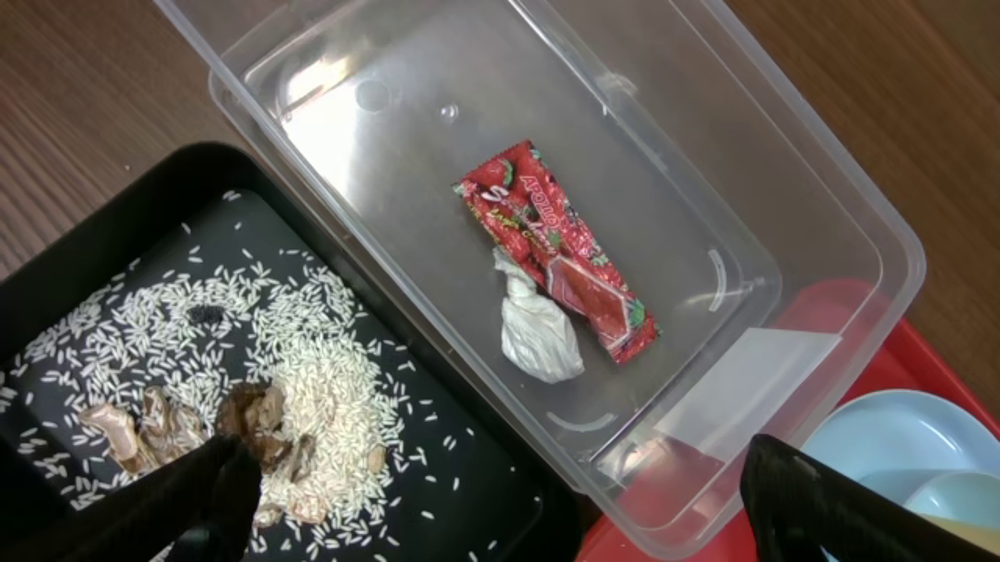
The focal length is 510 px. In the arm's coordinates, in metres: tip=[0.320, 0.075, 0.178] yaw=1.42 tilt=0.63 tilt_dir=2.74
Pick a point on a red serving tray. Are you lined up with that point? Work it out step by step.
Red serving tray: pixel (908, 366)
Spot straight below the gripper: (438, 394)
Offset right in the image ≈ 0.304 m
Offset up in the image ≈ 0.018 m
Image right, in the arm's axes = (cos(yaw), sin(yaw)) = (cos(1.42), sin(1.42)) = (0.150, 0.989)
Image up, in the arm's axes = (-sin(yaw), cos(yaw)) = (-0.989, 0.150)
Move = offset right × image right + offset up × image up = 0.304 × (0.150, 0.989) + 0.018 × (-0.989, 0.150) = (0.028, 0.303) m
Target = tip + move = (0.320, 0.075) + (0.028, 0.303) = (0.348, 0.378) m
Length of the move = √(0.028² + 0.303²) = 0.304 m
Lined up (within 0.02 m)? 0.304 ≥ 0.02, so no
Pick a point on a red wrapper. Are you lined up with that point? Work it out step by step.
Red wrapper: pixel (511, 192)
Spot straight below the gripper: (438, 394)
Offset right in the image ≈ 0.035 m
Offset up in the image ≈ 0.109 m
Image right, in the arm's axes = (cos(yaw), sin(yaw)) = (cos(1.42), sin(1.42)) = (0.150, 0.989)
Image up, in the arm's axes = (-sin(yaw), cos(yaw)) = (-0.989, 0.150)
Move = offset right × image right + offset up × image up = 0.035 × (0.150, 0.989) + 0.109 × (-0.989, 0.150) = (-0.103, 0.051) m
Target = tip + move = (0.320, 0.075) + (-0.103, 0.051) = (0.217, 0.126) m
Length of the move = √((-0.103)² + 0.051²) = 0.115 m
Lined up (within 0.02 m)? 0.115 ≥ 0.02, so no
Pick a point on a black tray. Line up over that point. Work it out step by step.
Black tray: pixel (528, 517)
Spot straight below the gripper: (438, 394)
Offset right in the image ≈ 0.052 m
Offset up in the image ≈ -0.067 m
Image right, in the arm's axes = (cos(yaw), sin(yaw)) = (cos(1.42), sin(1.42)) = (0.150, 0.989)
Image up, in the arm's axes = (-sin(yaw), cos(yaw)) = (-0.989, 0.150)
Move = offset right × image right + offset up × image up = 0.052 × (0.150, 0.989) + (-0.067) × (-0.989, 0.150) = (0.074, 0.041) m
Target = tip + move = (0.320, 0.075) + (0.074, 0.041) = (0.394, 0.116) m
Length of the move = √(0.074² + 0.041²) = 0.085 m
Lined up already (within 0.02 m)? 0.085 ≥ 0.02, so no
